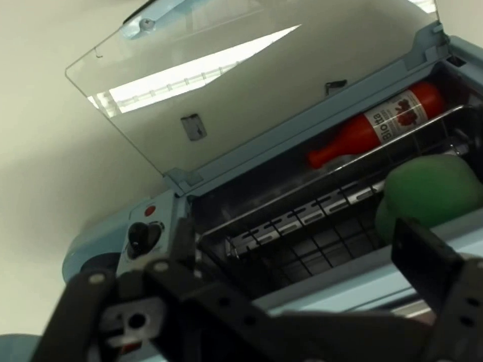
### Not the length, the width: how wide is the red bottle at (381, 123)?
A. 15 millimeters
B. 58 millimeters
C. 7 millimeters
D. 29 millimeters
D

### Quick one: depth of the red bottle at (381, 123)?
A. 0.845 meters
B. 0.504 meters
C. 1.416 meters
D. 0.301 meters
D

